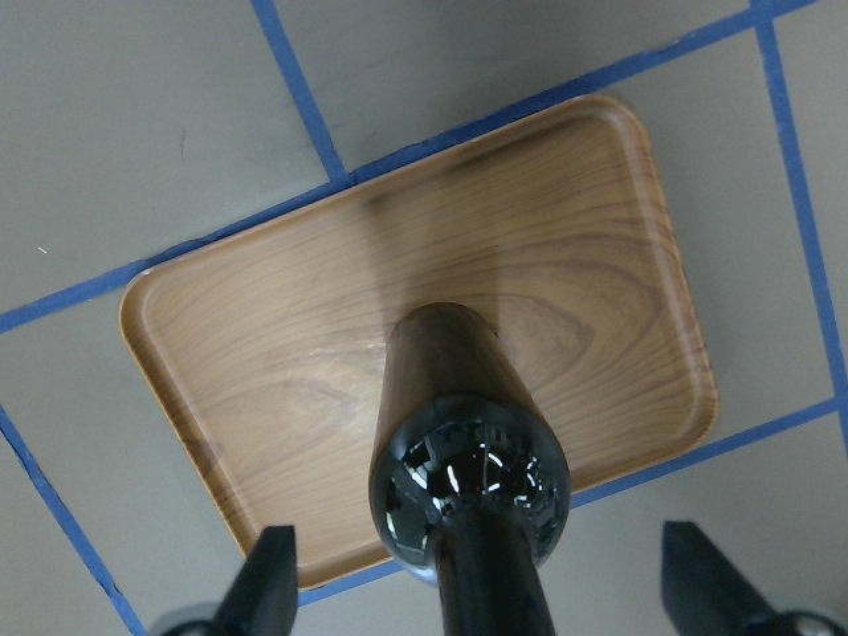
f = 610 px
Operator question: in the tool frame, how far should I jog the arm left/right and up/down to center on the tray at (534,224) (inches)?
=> right: 1.9 / up: 3.5
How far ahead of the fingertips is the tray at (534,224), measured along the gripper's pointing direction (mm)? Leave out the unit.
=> 203
